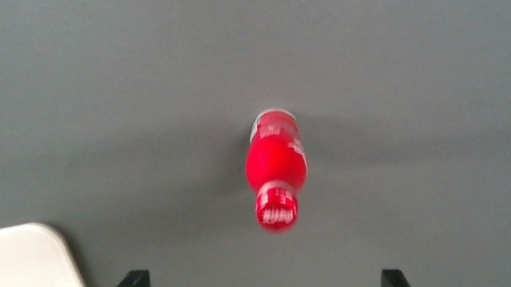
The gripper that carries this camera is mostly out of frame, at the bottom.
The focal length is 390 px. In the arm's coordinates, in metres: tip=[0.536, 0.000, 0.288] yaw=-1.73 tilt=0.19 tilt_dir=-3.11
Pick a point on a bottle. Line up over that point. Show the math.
Bottle: at (276, 167)
Going straight down, the gripper lands at: (266, 145)
Error right in the image ≈ 0.007 m
Error up in the image ≈ -0.008 m
Image right, in the arm's axes = (cos(yaw), sin(yaw)) = (cos(-1.73), sin(-1.73)) = (-0.159, -0.987)
Image up, in the arm's axes = (-sin(yaw), cos(yaw)) = (0.987, -0.159)
Move = error right × image right + error up × image up = 0.007 × (-0.159, -0.987) + (-0.008) × (0.987, -0.159) = (-0.009, -0.006) m
Goal = tip + move = (0.536, 0.000) + (-0.009, -0.006) = (0.527, -0.006) m
Distance to move = √((-0.009)² + (-0.006)²) = 0.011 m
Lined up before moving (within 0.02 m)? 0.011 < 0.02, so yes
